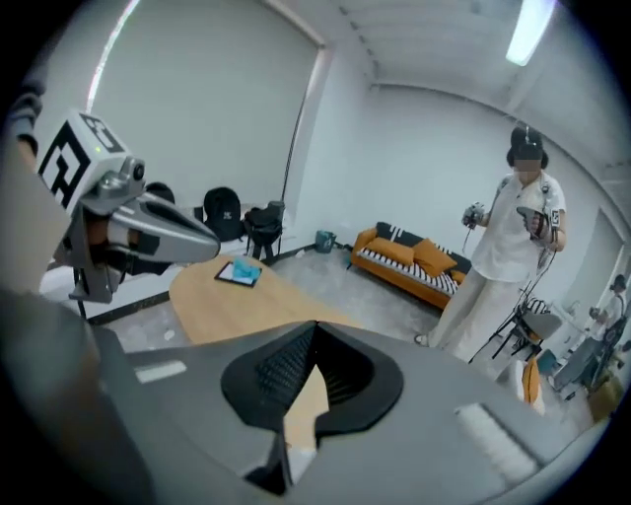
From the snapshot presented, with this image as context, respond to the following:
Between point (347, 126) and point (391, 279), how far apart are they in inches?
78.42

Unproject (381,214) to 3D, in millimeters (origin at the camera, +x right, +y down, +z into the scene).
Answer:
(933, -503, 2055)

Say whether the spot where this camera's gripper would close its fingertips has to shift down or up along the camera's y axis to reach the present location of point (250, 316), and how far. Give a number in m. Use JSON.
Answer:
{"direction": "down", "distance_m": 0.211}

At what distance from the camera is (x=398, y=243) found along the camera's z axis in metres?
1.893

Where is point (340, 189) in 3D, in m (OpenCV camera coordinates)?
(0.341, -0.882, 2.115)

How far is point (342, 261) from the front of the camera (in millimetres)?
2083

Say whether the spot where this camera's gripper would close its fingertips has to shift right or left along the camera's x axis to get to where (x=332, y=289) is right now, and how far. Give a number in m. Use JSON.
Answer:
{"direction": "right", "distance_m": 0.161}

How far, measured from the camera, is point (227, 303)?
53.6 centimetres

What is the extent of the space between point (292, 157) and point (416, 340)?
7.169 feet

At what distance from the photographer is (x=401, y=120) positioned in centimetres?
149.2

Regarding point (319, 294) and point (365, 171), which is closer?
point (319, 294)

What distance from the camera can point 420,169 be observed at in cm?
158.0

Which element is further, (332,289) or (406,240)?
(406,240)

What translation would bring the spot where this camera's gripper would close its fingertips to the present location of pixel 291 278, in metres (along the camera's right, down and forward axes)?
(-0.271, 0.262, 1.405)

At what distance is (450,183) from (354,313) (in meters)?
1.954

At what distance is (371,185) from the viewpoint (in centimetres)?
202.3

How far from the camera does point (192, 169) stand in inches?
32.01

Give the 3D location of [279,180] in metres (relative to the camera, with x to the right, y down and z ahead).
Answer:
(-0.421, -0.742, 1.510)

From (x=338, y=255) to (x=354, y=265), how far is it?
1.007 ft

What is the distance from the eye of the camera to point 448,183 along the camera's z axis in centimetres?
142.8

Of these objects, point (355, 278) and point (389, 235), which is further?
point (389, 235)

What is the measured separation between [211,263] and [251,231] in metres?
0.541

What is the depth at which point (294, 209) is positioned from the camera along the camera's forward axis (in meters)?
1.611

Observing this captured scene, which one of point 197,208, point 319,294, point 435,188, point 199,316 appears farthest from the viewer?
point 435,188

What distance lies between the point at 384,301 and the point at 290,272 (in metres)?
1.069

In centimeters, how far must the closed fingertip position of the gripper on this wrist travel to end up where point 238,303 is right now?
58.0

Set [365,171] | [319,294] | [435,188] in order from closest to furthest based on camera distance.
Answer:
[319,294] → [435,188] → [365,171]
